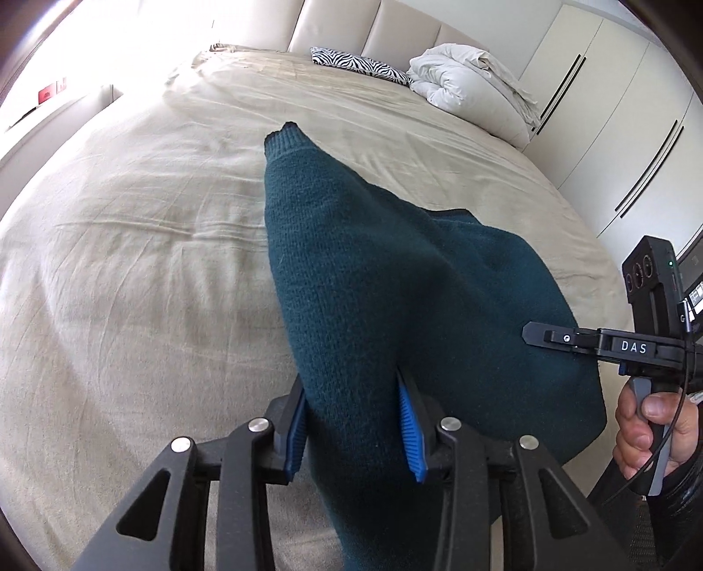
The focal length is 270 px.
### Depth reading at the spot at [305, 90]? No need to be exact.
527 mm

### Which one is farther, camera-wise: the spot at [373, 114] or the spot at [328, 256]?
the spot at [373, 114]

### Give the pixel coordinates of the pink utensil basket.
I can't find the pink utensil basket in this picture.

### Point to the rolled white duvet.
[474, 92]

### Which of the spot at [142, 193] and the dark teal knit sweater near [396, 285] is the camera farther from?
the spot at [142, 193]

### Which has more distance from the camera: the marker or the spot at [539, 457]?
I can't spot any marker.

